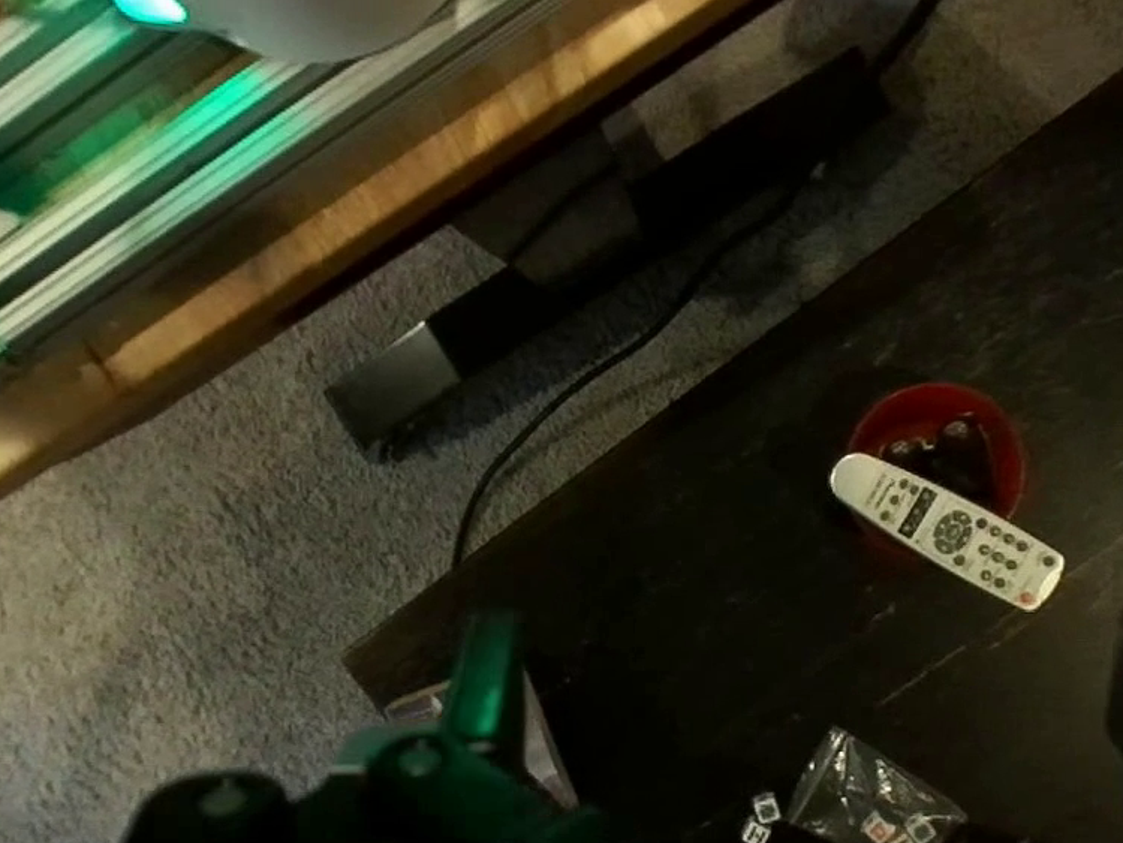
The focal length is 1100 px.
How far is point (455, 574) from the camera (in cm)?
82.8
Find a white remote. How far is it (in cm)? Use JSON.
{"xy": [972, 542], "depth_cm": 70.6}
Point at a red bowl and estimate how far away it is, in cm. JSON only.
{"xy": [918, 408], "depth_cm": 72.9}
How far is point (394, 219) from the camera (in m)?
0.493
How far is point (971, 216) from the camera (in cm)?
75.0
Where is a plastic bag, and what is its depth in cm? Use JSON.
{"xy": [866, 804], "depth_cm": 81.6}
